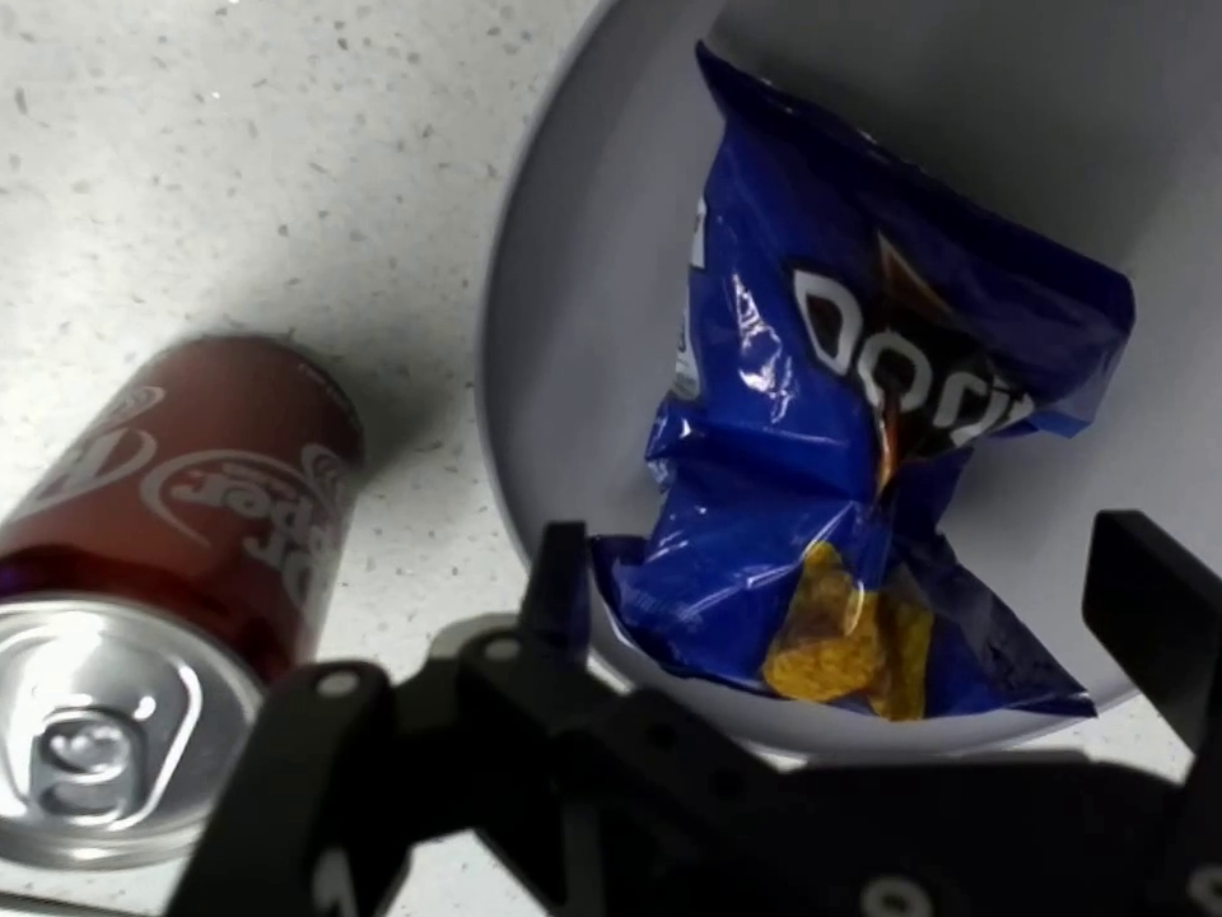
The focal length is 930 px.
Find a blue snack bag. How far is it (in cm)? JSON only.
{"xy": [901, 333], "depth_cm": 17.3}
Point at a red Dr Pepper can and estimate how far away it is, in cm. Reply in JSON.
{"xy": [103, 641], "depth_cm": 13.2}
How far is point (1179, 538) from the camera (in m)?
0.288
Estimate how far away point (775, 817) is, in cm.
7.8
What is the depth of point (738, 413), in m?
0.200
